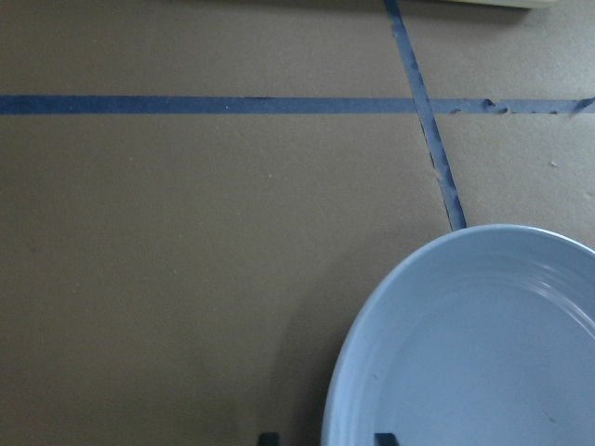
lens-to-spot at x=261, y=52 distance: 9 in.
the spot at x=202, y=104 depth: 8 in.
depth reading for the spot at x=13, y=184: 7 in.
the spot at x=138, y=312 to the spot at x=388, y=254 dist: 5 in.
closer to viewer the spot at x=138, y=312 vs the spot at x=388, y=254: The spot at x=138, y=312.
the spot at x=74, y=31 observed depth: 8 in.
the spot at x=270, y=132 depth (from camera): 9 in.
